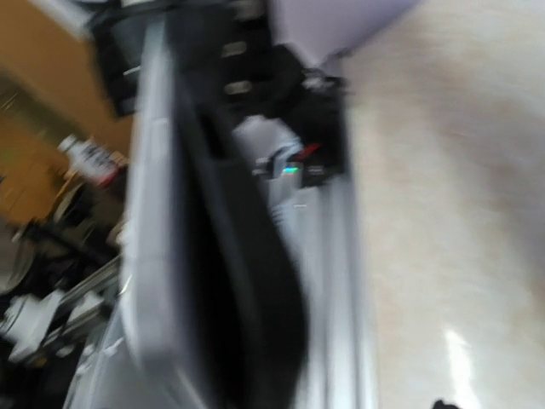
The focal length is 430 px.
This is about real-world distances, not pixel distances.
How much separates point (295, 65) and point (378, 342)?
12.69 inches

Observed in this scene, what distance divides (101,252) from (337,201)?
328.8cm

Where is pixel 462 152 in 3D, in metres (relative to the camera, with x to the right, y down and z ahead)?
(0.176, -0.048, 0.373)

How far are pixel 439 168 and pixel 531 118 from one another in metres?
0.093

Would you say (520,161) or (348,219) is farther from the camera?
(348,219)

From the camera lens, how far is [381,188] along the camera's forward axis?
0.428 metres

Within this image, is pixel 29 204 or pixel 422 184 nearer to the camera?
pixel 422 184

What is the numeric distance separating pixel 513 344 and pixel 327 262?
202mm

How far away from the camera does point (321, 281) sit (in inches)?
16.08

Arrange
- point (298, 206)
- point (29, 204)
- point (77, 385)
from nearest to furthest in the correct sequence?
point (298, 206) → point (77, 385) → point (29, 204)

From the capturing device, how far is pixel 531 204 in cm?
29.0

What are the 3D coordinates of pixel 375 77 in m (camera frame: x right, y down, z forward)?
(0.147, -0.174, 0.570)

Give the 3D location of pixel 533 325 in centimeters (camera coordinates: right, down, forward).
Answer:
(16.6, 7.5, 24.2)

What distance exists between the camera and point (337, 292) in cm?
38.4

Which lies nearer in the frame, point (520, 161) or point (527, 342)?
point (527, 342)

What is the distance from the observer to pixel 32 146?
463.7cm

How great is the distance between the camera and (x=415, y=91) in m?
0.482

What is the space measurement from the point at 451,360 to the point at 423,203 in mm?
150

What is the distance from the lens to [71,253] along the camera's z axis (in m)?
3.262

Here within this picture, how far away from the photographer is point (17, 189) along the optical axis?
4.393m

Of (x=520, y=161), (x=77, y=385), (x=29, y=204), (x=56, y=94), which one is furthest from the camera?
(x=29, y=204)

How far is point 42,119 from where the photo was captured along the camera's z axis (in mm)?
4766

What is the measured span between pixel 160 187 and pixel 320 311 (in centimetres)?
32.8
